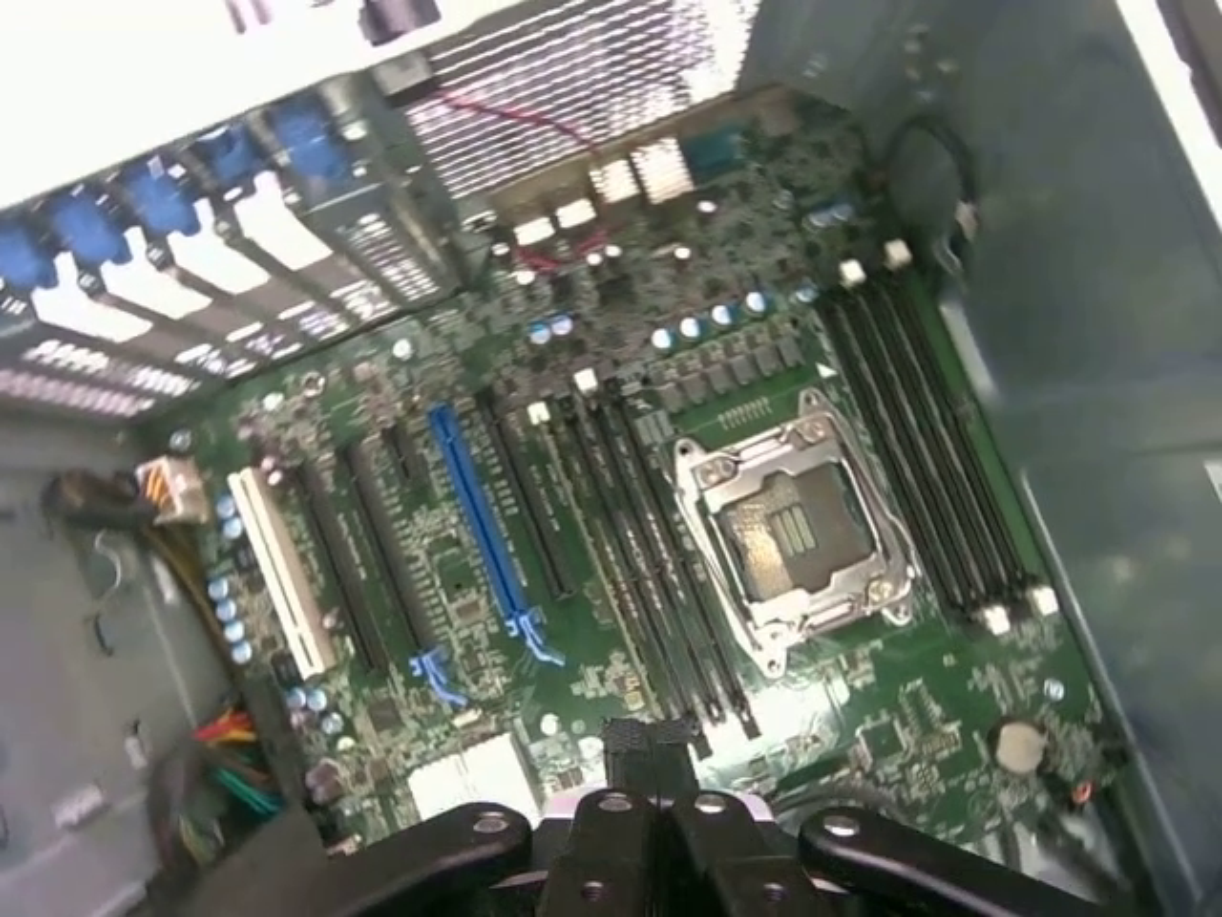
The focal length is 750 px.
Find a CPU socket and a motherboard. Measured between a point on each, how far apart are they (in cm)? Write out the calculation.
CPU socket: at (799, 539), depth: about 30.3 cm
Motherboard: at (676, 472), depth: about 30.6 cm
Gap in the image plane: about 5.6 cm
Depth gap = 30.6 - 30.3 = 0.3 cm
Straight-line distance = sqrt(gap in the image plane^2 + depth gap^2) = sqrt(5.6^2 + 0.3^2) = 5.6 cm
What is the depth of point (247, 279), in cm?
23.1
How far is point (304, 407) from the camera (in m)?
0.311
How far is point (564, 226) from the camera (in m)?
0.302
